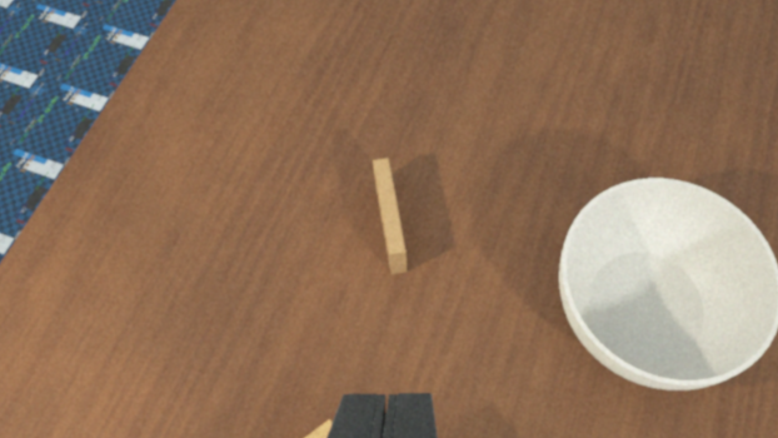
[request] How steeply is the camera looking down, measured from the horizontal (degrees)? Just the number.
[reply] 65
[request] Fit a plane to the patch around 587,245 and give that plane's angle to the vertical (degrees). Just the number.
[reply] 33
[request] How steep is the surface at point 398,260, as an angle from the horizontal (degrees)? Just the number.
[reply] 90
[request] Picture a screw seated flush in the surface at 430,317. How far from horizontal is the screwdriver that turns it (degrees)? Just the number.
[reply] 90
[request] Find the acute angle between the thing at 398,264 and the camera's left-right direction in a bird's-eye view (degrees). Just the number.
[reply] 81
